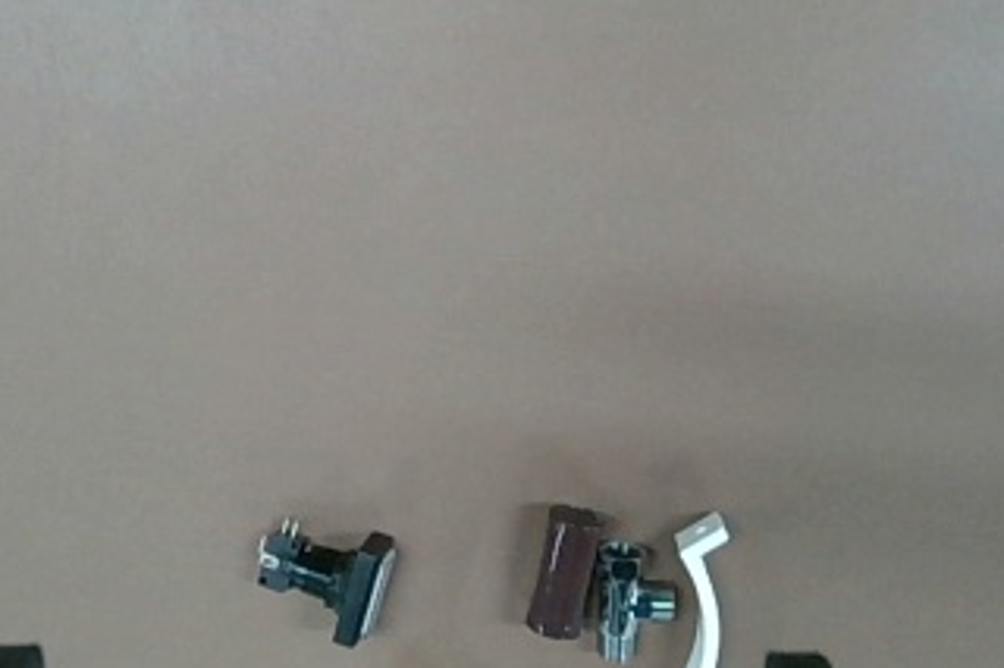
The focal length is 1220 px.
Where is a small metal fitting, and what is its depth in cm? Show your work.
Position in the image: (635, 600)
Endpoints: (597, 602), (676, 602)
Size in pixels = 676 − 597 = 79 px
Actual size ≈ 4.0 cm
Depth = focal length × actual size ÷ size in pixels = 1220 × 4.0 ÷ 79 = 61.8 cm
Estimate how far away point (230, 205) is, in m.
0.603
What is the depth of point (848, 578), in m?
0.631
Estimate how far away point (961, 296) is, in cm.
61.4
